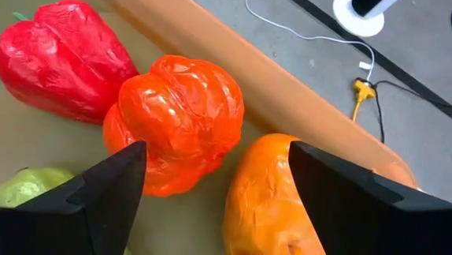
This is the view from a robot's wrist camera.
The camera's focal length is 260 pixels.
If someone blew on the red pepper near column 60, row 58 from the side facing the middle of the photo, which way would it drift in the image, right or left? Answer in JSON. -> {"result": "left"}
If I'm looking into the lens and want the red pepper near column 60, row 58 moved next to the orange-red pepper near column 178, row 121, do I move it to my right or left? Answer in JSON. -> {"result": "left"}
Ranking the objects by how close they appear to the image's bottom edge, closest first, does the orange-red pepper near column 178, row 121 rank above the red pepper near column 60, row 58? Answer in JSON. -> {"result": "yes"}
